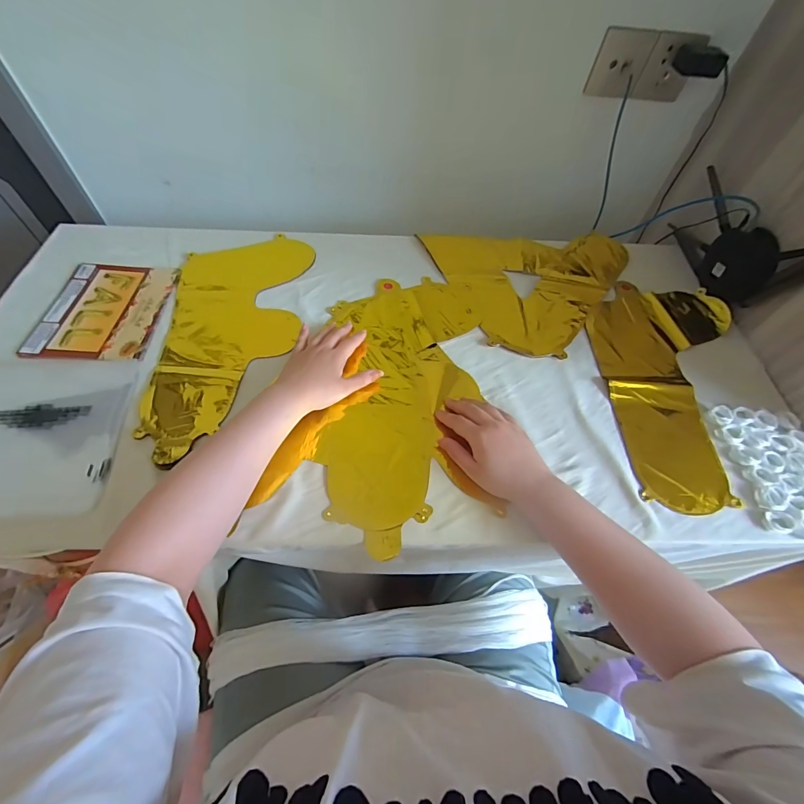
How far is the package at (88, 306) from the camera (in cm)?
59.2
